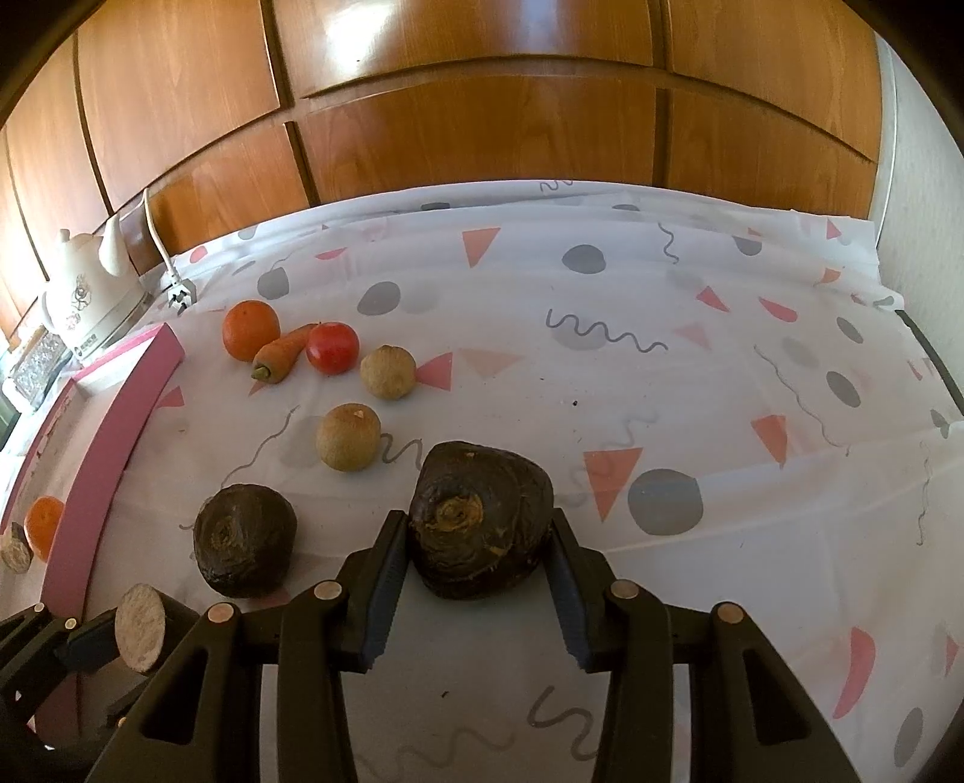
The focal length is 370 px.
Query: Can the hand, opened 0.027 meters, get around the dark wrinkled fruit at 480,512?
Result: No.
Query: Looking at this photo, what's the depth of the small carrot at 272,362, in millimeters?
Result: Maybe 180 millimeters.
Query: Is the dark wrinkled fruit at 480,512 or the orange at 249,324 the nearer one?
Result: I'd say the dark wrinkled fruit.
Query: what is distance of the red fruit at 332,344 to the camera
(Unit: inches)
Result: Somewhere near 6.9 inches.
